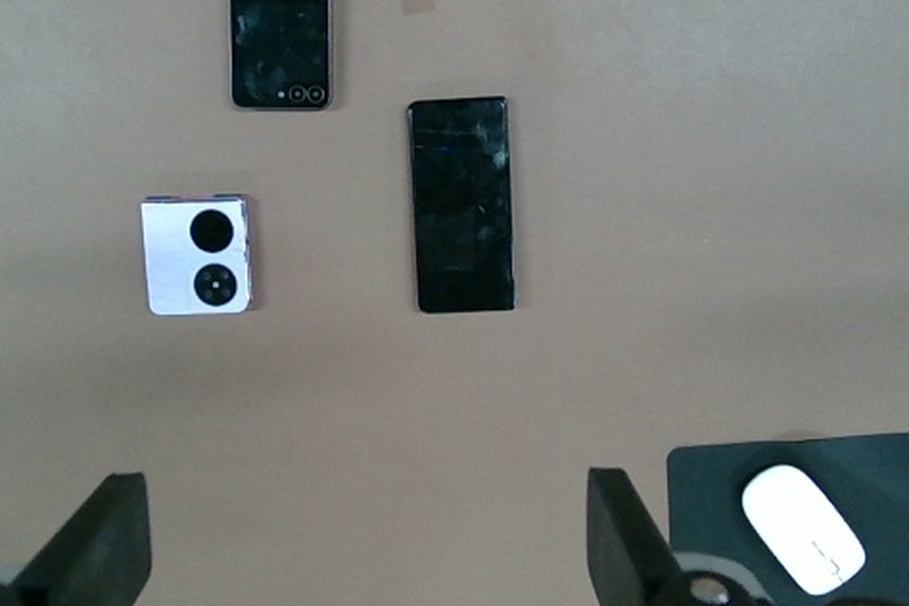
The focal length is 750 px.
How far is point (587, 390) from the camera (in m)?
0.567
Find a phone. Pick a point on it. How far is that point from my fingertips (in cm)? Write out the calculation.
Where the fingertips would meet: at (371, 485), depth ≈ 16.4 cm
Phone: at (461, 137), depth ≈ 54.1 cm
Forward = object depth - fingertip depth = 54.1 - 16.4 = 37.7 cm
Right of the fingertips ≈ 4.1 cm
Down from the fingertips ≈ -11.1 cm
Total distance = sqrt(forward^2 + right^2 + down^2) = sqrt(37.7^2 + 4.1^2 + (-11.1)^2) = 39.5 cm
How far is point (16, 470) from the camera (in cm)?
57.7
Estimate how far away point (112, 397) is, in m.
0.570
